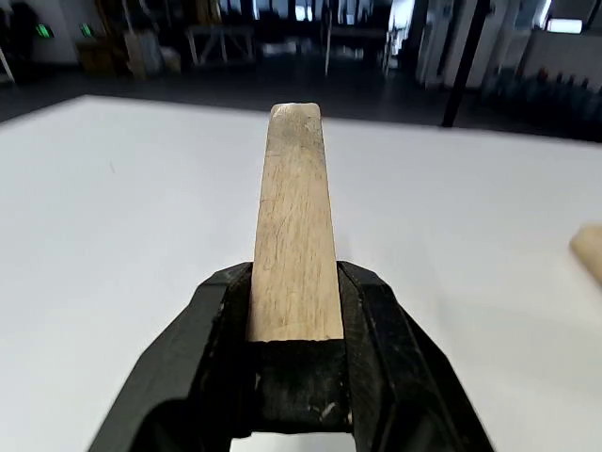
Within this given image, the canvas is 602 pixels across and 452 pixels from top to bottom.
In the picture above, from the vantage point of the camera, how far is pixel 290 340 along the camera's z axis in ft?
0.246

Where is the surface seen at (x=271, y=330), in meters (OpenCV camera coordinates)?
(-0.008, 0.023, 0.077)

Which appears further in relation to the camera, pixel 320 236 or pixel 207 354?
pixel 320 236

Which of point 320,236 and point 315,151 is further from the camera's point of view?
point 315,151

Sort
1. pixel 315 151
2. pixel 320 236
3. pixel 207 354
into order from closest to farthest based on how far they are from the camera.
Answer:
1. pixel 207 354
2. pixel 320 236
3. pixel 315 151

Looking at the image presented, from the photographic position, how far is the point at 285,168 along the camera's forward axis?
0.409ft

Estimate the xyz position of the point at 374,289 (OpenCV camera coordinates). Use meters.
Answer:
(0.019, 0.011, 0.073)

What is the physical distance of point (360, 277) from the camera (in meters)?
0.081

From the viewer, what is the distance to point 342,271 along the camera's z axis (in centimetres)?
8.8

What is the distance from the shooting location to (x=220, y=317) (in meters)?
0.065

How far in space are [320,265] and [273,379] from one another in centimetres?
3.5

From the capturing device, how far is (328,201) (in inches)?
4.41

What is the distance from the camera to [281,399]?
68 mm

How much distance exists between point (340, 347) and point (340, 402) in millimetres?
12

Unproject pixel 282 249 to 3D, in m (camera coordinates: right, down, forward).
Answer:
(-0.006, 0.001, 0.094)

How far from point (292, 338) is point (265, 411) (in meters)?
0.017

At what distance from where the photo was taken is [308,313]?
7.9cm

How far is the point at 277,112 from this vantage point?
0.149m

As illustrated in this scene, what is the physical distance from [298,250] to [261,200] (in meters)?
0.033

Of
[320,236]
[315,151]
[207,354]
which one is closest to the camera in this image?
[207,354]

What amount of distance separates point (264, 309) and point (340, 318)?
0.021 meters
